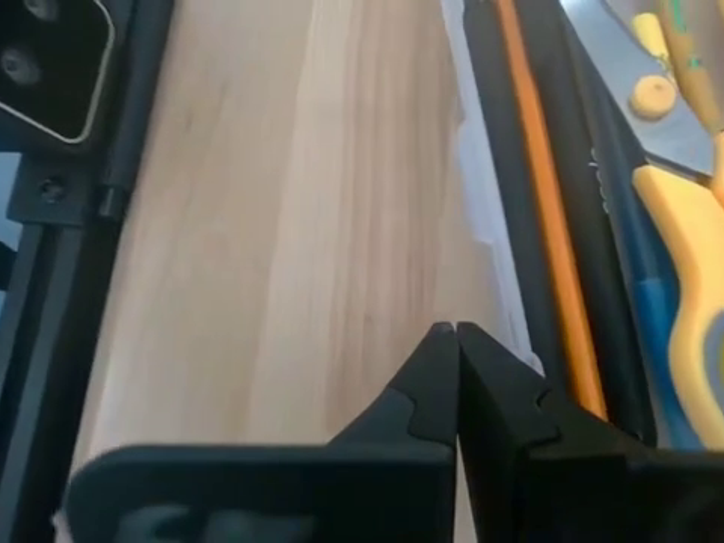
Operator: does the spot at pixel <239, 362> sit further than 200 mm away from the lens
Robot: nope
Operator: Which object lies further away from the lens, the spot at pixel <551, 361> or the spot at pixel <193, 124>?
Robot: spot at pixel <193, 124>
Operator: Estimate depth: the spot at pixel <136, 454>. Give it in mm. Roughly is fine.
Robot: 37
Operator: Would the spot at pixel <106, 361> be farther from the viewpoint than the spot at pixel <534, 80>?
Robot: yep
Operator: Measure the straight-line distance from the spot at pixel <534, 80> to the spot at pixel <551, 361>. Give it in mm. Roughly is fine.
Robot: 71
